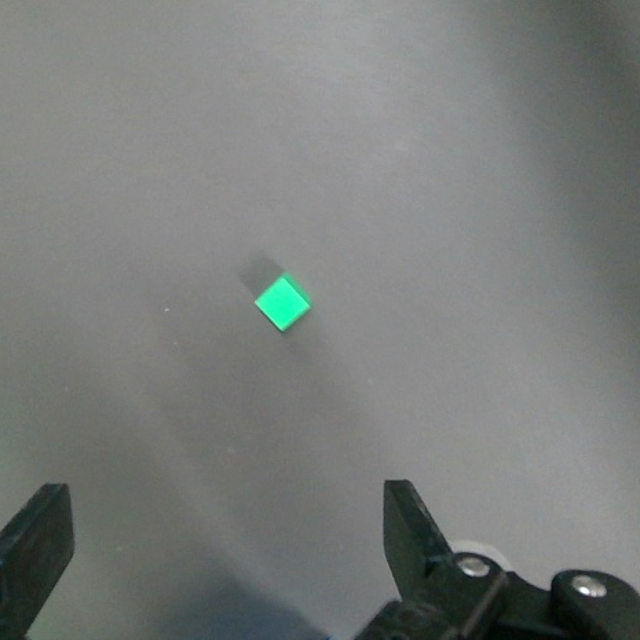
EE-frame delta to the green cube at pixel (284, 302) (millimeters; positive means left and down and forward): [-29, -46, +323]
